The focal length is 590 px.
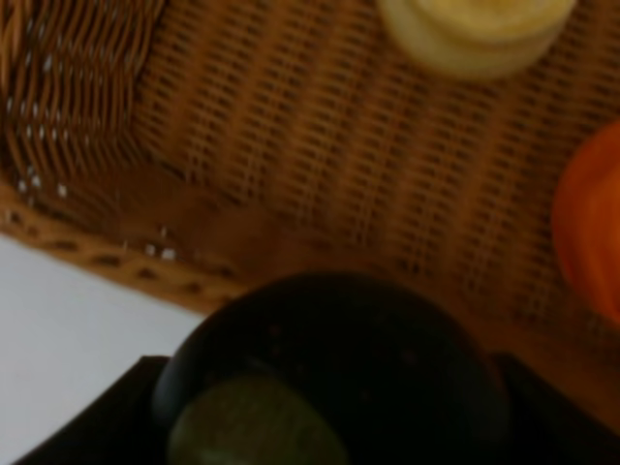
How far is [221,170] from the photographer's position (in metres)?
0.255

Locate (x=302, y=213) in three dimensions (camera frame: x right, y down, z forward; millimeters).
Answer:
(-4, -9, 253)

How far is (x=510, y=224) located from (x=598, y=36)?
8.4cm

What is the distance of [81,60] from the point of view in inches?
8.90

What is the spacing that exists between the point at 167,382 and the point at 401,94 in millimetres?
189

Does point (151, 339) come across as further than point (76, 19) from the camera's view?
Yes

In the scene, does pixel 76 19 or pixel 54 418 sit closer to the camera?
pixel 76 19

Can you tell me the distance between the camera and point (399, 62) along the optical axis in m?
0.250

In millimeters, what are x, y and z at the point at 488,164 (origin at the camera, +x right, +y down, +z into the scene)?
(74, -29, 248)

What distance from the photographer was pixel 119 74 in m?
0.245

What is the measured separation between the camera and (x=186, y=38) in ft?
0.835

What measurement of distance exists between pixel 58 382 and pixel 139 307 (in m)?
0.050

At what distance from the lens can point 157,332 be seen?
271mm

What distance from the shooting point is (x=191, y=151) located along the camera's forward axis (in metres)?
0.255

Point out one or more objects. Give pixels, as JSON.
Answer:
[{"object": "dark mangosteen", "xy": [328, 372]}, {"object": "pale peach", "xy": [476, 34]}]

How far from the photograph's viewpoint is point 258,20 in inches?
9.97

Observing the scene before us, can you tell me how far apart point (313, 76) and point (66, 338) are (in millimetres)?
163
